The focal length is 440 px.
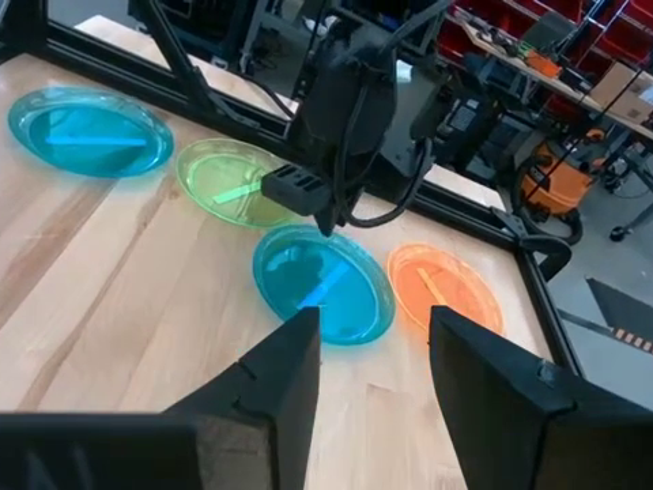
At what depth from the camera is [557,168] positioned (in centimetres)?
271.3

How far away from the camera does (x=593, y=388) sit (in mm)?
65

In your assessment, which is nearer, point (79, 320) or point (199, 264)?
point (79, 320)

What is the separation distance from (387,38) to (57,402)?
320mm

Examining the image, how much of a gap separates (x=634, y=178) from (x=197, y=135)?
4.35m

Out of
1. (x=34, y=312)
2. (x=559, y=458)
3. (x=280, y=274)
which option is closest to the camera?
(x=559, y=458)

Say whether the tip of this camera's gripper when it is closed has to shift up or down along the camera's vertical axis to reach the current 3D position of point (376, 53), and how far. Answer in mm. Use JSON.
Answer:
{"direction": "up", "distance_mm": 142}

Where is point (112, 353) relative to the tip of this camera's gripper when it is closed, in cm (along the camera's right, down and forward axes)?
(-16.6, 5.9, 21.0)

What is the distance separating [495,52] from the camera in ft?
8.53

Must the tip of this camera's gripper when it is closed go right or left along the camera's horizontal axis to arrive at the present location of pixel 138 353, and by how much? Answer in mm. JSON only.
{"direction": "left", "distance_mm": 151}

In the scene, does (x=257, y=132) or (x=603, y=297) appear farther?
(x=603, y=297)

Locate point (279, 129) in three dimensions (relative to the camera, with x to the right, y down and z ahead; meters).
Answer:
(-0.065, -0.160, 0.616)

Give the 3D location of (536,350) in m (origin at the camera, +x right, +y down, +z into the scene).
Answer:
(0.254, 0.127, 0.529)

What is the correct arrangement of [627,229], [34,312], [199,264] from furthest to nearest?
[627,229] > [199,264] > [34,312]

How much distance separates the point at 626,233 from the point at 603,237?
0.720 feet

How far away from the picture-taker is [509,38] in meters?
2.94

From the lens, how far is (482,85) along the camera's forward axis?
2.81m

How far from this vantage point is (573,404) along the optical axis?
0.197 feet

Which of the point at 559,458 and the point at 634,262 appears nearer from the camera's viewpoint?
the point at 559,458

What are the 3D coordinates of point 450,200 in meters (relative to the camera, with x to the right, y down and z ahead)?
(0.190, -0.067, 0.673)

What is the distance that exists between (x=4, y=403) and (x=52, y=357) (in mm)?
38

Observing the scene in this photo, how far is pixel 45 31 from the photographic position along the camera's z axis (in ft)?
1.74

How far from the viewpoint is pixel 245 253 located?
444 millimetres

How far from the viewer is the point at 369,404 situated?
1.243 ft

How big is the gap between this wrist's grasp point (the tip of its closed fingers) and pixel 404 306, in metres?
0.39

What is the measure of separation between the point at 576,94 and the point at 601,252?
1.09 m

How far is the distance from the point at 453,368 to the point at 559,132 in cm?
325.8
